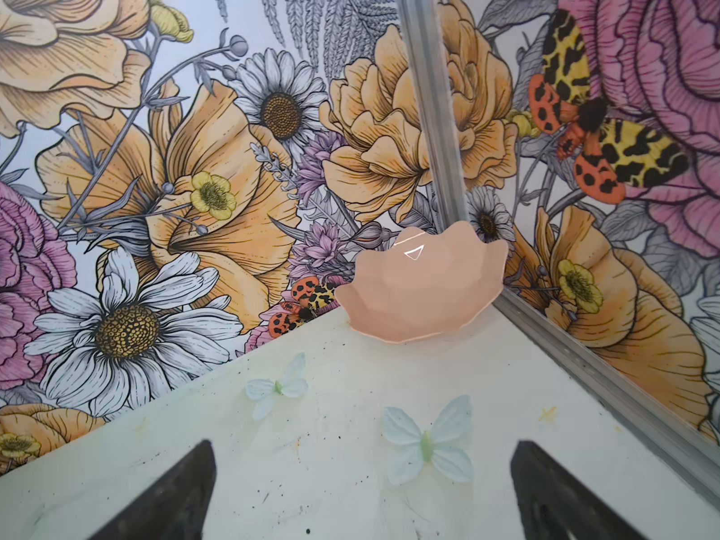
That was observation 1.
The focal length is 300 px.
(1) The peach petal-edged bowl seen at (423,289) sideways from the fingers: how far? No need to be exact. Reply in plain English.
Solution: The horizontal offset in the image from the tool tip to the peach petal-edged bowl seen at (423,289) is 102 mm to the right.
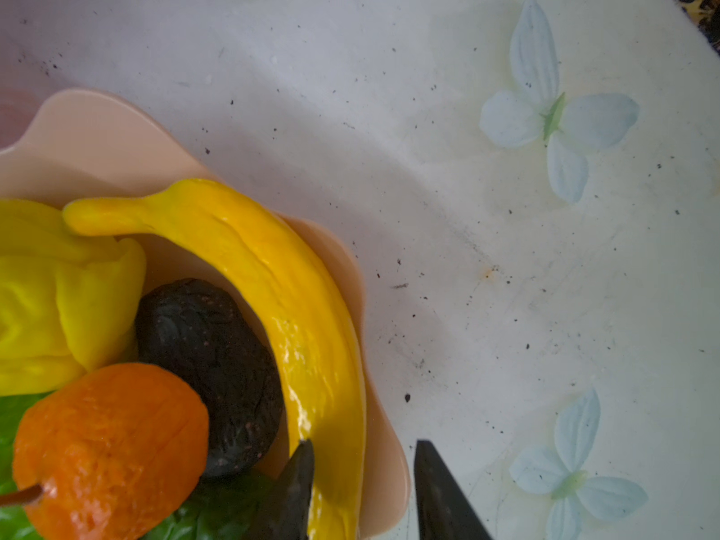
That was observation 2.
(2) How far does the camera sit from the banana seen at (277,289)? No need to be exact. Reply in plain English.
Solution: The estimated depth of the banana seen at (277,289) from the camera is 99 mm.
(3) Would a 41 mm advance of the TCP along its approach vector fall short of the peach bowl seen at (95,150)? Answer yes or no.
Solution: yes
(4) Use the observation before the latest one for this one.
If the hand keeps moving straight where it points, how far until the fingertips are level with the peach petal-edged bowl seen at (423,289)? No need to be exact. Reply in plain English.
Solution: The remaining forward travel before the fingers are even with the peach petal-edged bowl seen at (423,289) is 381 mm.
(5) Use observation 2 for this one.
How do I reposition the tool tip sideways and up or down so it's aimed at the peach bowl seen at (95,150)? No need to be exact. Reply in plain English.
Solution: The sideways and vertical offset from the gripper's axis to the peach bowl seen at (95,150) is 97 mm to the left and 79 mm up.
